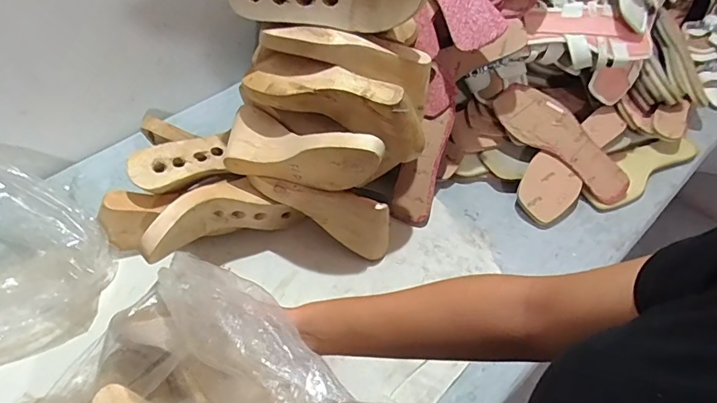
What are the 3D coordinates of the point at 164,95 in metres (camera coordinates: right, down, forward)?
(-0.332, -0.182, 0.805)

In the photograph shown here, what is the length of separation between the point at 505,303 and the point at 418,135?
9.75 inches

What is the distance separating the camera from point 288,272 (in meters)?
0.648

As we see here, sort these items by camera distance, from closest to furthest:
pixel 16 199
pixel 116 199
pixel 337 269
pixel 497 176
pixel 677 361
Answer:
pixel 677 361 → pixel 16 199 → pixel 116 199 → pixel 337 269 → pixel 497 176

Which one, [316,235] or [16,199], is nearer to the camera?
[16,199]

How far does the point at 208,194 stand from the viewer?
57.3cm

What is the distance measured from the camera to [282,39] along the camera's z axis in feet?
1.860

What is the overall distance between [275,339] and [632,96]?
2.394ft

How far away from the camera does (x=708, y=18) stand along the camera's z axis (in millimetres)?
962

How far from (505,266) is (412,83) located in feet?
0.939

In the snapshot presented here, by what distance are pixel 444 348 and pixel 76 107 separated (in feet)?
2.148

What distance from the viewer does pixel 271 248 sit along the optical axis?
684mm

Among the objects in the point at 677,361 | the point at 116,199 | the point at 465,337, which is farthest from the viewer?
the point at 116,199

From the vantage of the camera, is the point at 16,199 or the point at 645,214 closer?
the point at 16,199

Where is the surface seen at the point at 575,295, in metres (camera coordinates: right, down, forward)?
(0.159, 0.069, 0.344)

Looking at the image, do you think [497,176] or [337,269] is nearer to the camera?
[337,269]

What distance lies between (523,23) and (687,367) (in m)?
0.609

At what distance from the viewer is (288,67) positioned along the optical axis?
592mm

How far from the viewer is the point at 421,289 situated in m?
0.438

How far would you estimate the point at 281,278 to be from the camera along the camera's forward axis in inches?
25.52

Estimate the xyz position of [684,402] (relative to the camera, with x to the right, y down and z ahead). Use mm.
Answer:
(127, 78, 182)

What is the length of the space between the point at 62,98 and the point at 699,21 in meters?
1.188

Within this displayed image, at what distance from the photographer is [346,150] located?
542mm
